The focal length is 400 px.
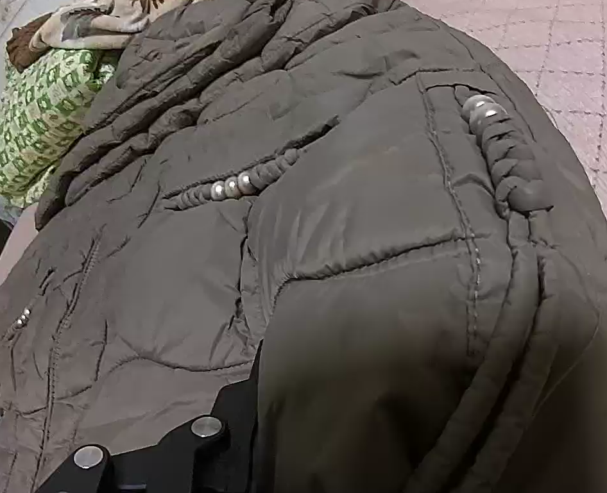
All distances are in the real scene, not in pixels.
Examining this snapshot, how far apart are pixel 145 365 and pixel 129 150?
0.292 meters

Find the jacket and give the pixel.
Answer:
(327, 224)

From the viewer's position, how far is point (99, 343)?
0.162 m

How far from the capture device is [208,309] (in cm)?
13.8

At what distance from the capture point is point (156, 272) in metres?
0.168

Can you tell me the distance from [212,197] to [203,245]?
38 mm

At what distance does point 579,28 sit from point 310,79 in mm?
171

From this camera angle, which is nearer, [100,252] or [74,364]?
[74,364]

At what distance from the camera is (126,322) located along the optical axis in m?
0.158

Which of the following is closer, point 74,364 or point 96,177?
point 74,364

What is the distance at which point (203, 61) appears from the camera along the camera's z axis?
0.338 m

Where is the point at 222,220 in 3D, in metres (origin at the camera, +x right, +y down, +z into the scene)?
(-0.035, -0.011, 0.170)

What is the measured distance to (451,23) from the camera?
10.12 inches

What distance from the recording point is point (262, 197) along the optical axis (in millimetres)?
156

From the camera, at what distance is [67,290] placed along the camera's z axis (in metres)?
0.228

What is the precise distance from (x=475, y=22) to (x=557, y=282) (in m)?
0.268

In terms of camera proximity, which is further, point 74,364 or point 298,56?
point 298,56

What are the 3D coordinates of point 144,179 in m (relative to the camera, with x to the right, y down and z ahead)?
(-0.124, -0.052, 0.287)
